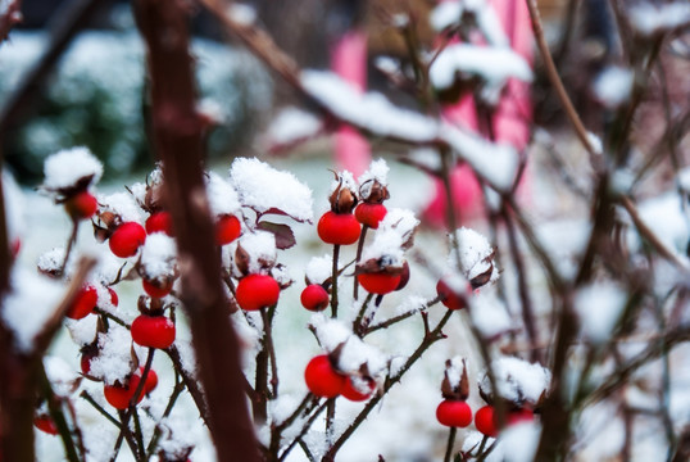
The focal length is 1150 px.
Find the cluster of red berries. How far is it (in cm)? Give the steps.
Location: (481, 416)
Edges: (436, 413), (531, 420)
Span in pixels = √((531 − 436)² + (420 − 413)²) = 95 px
Physical span ≈ 2.8 cm
Distance from the camera = focal length × physical span ÷ span in pixels = 1150 × 2.8 ÷ 95 = 33.9 cm
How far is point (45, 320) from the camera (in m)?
0.26
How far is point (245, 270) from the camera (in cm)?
31.7
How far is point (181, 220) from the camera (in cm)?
23.6
